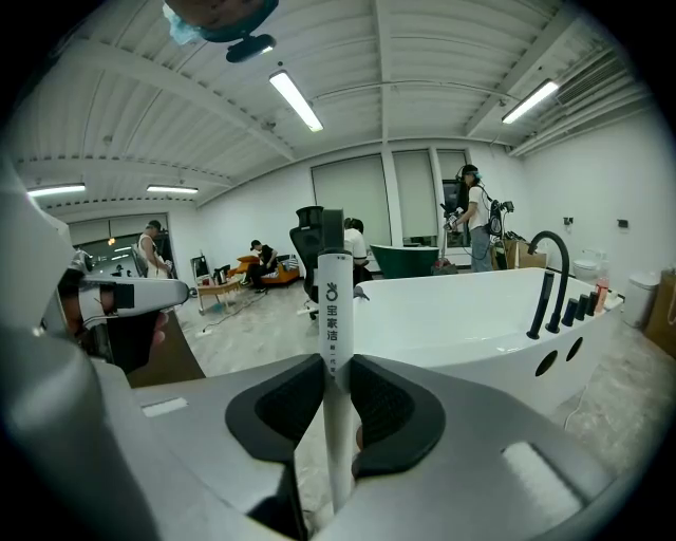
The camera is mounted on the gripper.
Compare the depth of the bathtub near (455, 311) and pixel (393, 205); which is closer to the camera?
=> bathtub near (455, 311)
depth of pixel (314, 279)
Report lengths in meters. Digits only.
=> 1.341
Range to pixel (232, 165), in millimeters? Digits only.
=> 2559
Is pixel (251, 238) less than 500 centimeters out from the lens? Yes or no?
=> Yes.
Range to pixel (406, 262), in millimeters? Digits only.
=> 2391
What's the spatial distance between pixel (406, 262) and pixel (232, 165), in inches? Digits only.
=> 151.4
